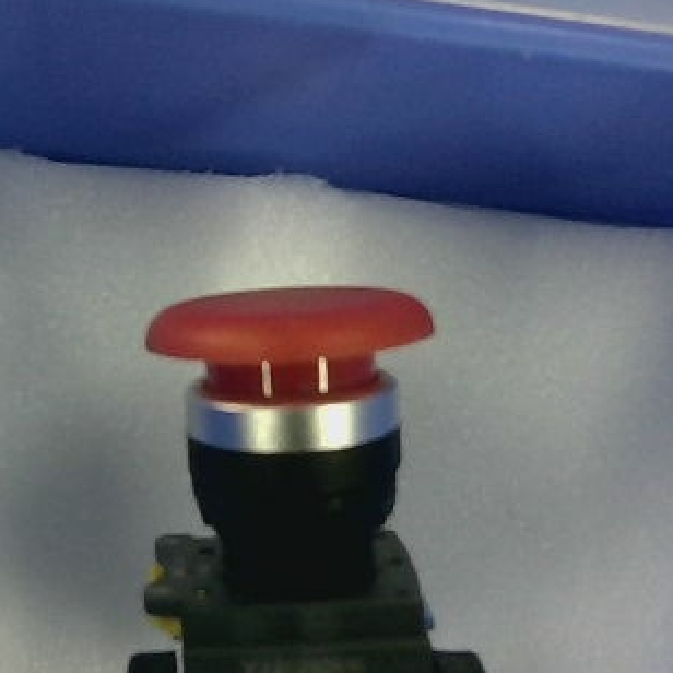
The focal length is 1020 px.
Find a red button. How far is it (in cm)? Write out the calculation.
Pixel: (282, 344)
Opposite edges: (158, 352), (424, 337)
Apparent span = √((424 − 158)² + (352 − 337)²) = 266 px
Physical span ≈ 3.5 cm
Distance from the camera = focal length × physical span ÷ apparent span = 1020 × 3.5 ÷ 266 = 13.4 cm
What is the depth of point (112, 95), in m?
0.156
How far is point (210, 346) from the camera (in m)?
0.130
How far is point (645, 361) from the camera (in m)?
0.185
